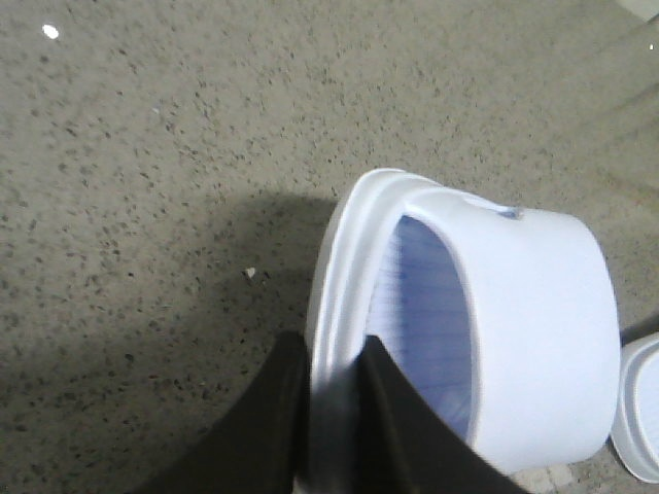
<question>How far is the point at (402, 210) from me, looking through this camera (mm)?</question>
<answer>127 mm</answer>
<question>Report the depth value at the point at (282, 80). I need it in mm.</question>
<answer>250 mm</answer>
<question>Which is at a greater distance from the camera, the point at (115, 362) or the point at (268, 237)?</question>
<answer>The point at (268, 237)</answer>
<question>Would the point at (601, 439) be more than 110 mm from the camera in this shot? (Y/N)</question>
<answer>Y</answer>
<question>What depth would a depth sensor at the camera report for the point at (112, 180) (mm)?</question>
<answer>184 mm</answer>
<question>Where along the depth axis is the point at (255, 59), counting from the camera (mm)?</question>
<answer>244 mm</answer>
